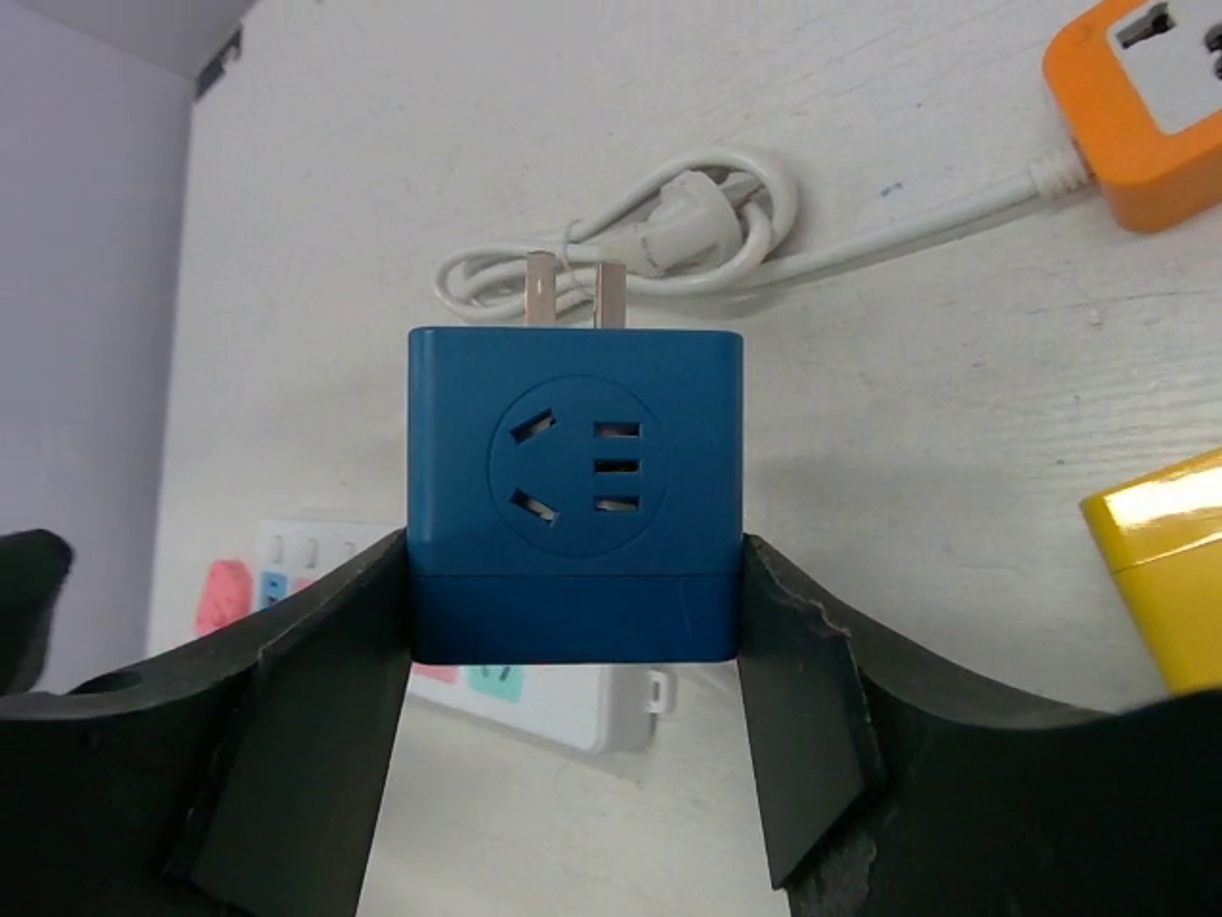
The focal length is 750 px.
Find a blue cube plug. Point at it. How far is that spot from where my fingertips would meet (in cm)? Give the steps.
Where the fingertips would meet: pixel (579, 553), depth ≈ 14.9 cm
Blue cube plug: pixel (575, 453), depth ≈ 12.8 cm
Ahead = object depth − fingertip depth = 12.8 − 14.9 = -2.1 cm
Right of the fingertips ≈ 0.0 cm
Down from the fingertips ≈ -1.9 cm
Straight-line distance = √(ahead² + right² + down²) = √((-2.1)² + 0.0² + (-1.9)²) = 2.8 cm
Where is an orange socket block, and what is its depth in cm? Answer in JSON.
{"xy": [1135, 67], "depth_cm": 17.3}
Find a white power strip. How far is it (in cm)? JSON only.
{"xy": [587, 707], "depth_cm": 26.8}
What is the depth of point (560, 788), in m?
0.315
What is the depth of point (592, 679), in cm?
26.8
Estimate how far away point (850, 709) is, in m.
0.078
